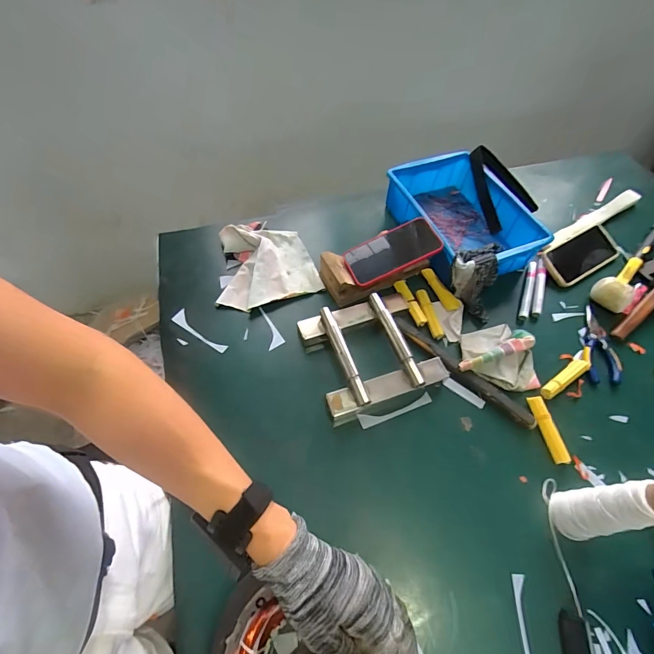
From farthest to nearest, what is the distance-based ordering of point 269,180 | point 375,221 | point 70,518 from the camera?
point 269,180
point 375,221
point 70,518

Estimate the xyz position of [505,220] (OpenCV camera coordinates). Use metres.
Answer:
(0.357, -0.214, 0.750)

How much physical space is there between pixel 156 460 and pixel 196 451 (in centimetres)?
3.2

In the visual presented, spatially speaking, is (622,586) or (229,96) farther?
(229,96)

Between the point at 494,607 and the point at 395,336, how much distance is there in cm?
36.9

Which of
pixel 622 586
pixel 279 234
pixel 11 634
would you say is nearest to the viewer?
pixel 11 634

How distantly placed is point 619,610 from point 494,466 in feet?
0.65

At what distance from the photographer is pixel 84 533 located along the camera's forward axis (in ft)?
1.06

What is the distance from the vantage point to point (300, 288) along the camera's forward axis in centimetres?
68.5

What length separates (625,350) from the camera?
25.34 inches

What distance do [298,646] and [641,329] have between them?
72.4cm

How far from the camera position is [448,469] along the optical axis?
1.775 feet

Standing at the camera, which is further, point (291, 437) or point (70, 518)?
point (291, 437)

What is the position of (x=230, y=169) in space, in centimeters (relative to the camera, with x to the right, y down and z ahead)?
(-35.8, -58.4, 137.7)

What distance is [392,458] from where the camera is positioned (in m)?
0.55

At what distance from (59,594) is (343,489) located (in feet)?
1.12

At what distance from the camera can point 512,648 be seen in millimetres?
433

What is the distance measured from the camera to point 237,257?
0.72m

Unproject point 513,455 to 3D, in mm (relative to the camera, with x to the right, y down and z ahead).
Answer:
(272, 189, 551)

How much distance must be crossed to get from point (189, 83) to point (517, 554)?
1313 mm

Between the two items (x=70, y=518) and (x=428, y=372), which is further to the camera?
(x=428, y=372)

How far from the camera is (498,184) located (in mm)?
745

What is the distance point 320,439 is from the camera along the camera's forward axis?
56.4 centimetres
